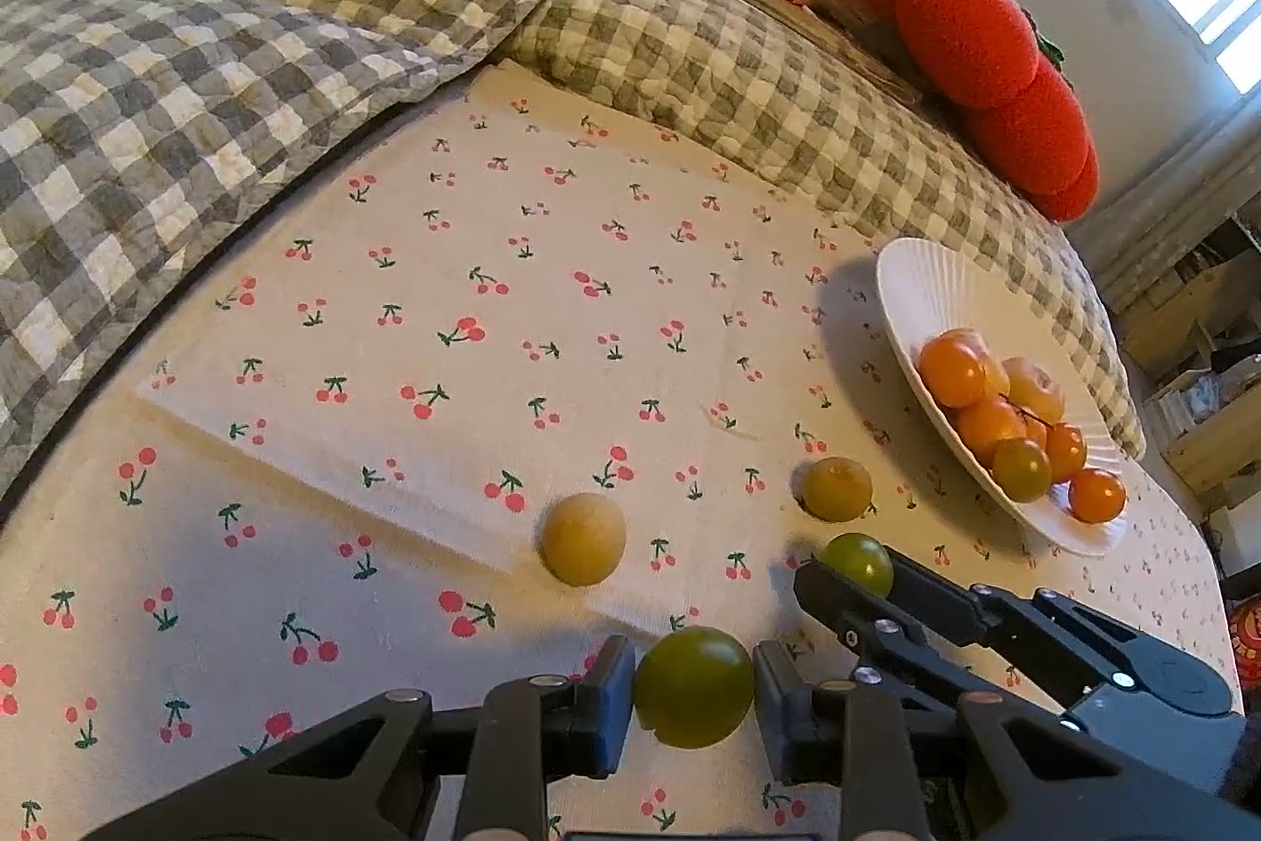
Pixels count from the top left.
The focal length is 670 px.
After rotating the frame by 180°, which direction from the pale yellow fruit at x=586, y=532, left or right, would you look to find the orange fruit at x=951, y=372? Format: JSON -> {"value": "left"}
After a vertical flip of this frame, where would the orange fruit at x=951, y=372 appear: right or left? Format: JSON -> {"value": "right"}
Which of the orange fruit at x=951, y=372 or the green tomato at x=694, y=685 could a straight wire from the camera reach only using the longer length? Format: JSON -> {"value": "the orange fruit"}
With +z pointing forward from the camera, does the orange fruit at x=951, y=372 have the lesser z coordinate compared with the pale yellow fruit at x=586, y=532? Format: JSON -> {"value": "no"}
